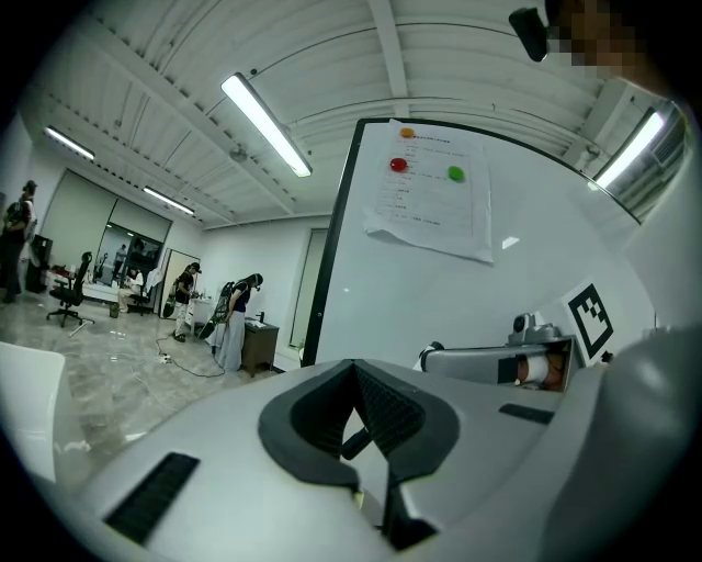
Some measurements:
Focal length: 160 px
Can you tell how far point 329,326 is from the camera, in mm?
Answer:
237 millimetres
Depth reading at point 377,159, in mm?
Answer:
280 millimetres
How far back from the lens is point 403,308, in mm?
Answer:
221 millimetres
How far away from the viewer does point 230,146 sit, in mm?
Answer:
1431 millimetres
